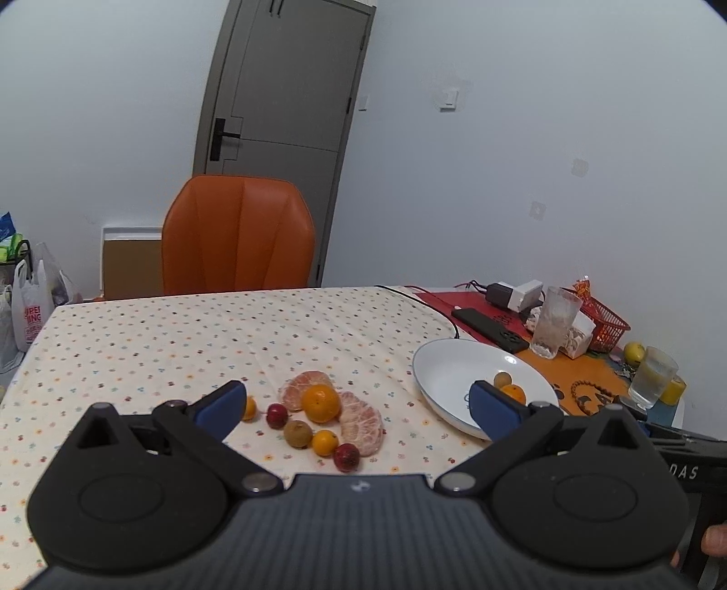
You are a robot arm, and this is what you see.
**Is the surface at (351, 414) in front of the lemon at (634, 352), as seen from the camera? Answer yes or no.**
Yes

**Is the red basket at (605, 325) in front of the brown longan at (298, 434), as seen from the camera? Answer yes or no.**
No

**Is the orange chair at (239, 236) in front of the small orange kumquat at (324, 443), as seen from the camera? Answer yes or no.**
No

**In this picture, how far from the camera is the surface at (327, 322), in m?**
Roughly 0.533 m from the viewpoint.

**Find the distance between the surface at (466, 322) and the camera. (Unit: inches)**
I'd say 25.1 in.

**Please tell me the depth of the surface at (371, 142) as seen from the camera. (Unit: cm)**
Looks like 166.3 cm.

